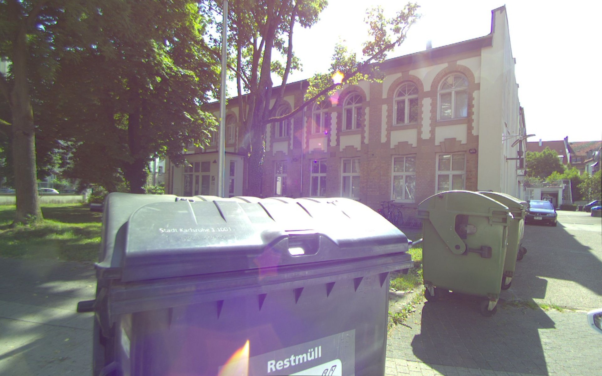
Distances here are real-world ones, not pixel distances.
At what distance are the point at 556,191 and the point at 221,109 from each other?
68.2 m

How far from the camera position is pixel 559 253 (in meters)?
7.65

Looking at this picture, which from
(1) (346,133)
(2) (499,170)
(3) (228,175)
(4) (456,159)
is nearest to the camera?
(2) (499,170)

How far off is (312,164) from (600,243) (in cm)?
1423

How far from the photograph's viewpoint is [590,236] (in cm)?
1138

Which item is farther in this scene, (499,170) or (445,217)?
(499,170)

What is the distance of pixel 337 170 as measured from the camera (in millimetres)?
17136

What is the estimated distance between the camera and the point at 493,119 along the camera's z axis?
12.6 metres

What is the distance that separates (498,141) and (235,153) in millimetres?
14984

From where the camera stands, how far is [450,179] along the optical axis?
1394 cm

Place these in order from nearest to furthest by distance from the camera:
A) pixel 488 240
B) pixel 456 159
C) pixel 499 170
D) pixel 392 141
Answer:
pixel 488 240, pixel 499 170, pixel 456 159, pixel 392 141

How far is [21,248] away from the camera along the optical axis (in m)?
5.94

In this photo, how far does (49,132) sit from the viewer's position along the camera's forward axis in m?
11.5

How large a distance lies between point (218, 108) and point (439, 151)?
38.9ft

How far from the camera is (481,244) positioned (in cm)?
358

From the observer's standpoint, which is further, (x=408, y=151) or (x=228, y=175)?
(x=228, y=175)

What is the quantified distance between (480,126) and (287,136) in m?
10.6

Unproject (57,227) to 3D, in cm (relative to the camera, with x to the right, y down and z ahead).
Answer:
(-651, 96, 817)

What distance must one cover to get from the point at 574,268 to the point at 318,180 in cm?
1296

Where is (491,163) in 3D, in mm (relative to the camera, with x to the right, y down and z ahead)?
(7694, -1054, 12599)

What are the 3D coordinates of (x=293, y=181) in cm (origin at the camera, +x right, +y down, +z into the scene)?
(-61, -50, 1871)

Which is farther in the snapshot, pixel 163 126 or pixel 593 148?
pixel 593 148

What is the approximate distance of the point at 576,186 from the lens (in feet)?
204
